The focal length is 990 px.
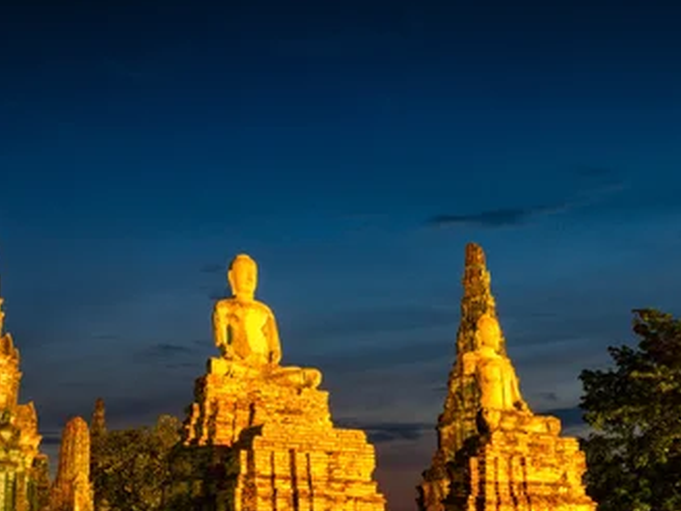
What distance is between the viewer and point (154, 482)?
5150 centimetres

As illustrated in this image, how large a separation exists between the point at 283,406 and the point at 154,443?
3839 centimetres

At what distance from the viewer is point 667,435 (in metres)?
25.9

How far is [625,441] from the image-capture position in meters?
27.5

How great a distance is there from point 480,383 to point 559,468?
8.00 feet

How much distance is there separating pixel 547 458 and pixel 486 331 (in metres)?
3.51

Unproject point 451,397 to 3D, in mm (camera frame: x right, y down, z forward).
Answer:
(3572, 4594, 31932)

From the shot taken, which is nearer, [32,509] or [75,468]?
[32,509]

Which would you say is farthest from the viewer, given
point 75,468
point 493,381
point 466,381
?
point 75,468

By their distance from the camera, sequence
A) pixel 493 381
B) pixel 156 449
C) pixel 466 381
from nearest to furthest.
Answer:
pixel 493 381 → pixel 466 381 → pixel 156 449

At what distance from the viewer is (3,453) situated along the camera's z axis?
106ft

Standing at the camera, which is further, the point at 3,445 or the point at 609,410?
the point at 3,445

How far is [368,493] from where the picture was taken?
1669cm

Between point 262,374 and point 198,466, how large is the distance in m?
2.24

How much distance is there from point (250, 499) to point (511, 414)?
743 centimetres

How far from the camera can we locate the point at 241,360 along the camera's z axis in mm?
18161

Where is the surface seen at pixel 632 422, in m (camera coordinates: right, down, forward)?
(7.95, 4.57, 27.21)

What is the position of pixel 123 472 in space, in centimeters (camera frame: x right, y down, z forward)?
(-1175, 1175, 5277)

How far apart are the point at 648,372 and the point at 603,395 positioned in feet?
6.76

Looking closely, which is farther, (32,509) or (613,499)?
(32,509)

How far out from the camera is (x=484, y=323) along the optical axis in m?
22.6

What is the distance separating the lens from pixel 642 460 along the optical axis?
85.7 ft

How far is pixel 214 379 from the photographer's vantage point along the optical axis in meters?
17.7
